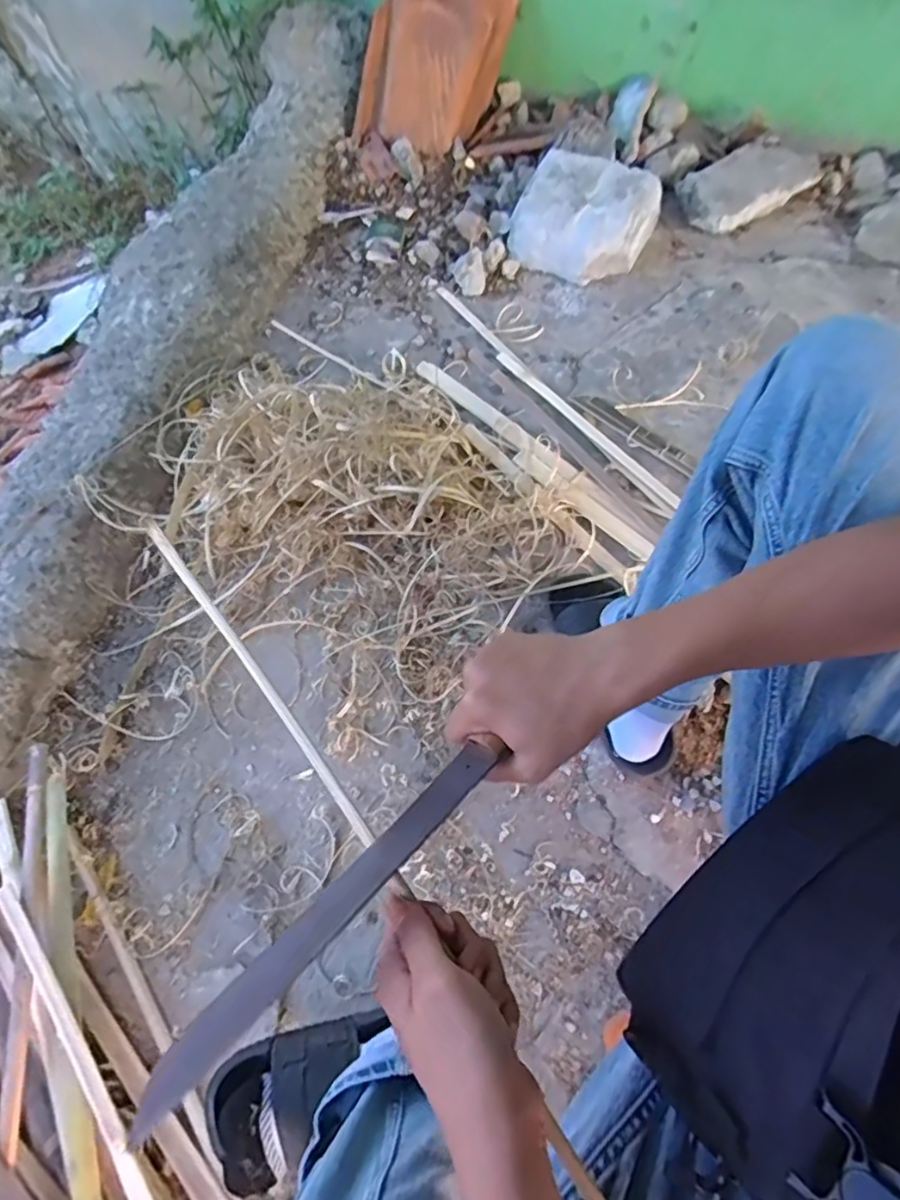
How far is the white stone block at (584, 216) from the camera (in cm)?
111.9
